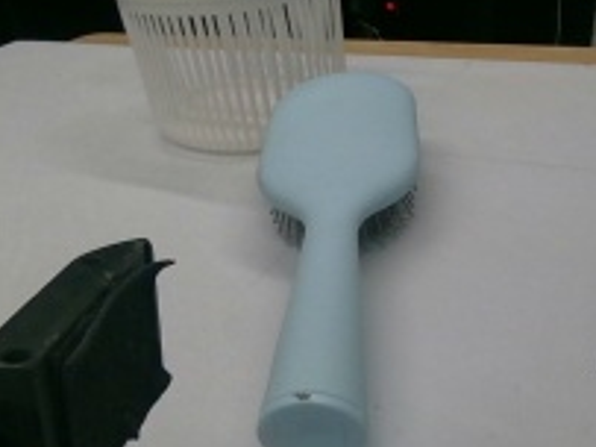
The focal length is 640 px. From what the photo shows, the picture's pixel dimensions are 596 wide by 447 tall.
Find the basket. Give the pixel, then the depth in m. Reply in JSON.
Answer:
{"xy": [233, 45], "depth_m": 0.338}

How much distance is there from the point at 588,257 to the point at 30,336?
0.23 metres

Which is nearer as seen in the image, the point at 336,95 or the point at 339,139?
the point at 339,139

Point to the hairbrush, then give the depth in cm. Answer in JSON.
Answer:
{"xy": [333, 219], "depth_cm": 24.4}

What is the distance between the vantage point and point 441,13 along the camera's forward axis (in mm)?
1772

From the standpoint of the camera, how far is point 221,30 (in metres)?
0.33

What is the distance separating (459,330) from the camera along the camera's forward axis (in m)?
0.22

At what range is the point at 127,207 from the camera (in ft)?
1.12

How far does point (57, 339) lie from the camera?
2.77 inches

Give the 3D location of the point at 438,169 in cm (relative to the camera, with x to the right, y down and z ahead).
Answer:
(7.3, -2.8, 32.8)

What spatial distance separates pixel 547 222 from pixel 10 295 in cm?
23.7

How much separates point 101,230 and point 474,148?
19.8 cm

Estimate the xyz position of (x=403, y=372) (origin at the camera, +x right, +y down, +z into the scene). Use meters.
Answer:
(0.035, 0.050, 0.209)

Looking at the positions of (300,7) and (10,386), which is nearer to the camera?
(10,386)

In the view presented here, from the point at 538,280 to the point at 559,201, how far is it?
0.06 m

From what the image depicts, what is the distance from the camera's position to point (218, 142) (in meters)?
0.38

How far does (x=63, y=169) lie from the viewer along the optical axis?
1.310 feet

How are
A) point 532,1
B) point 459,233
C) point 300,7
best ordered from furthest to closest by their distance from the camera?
point 532,1
point 300,7
point 459,233

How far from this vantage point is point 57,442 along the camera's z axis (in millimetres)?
70
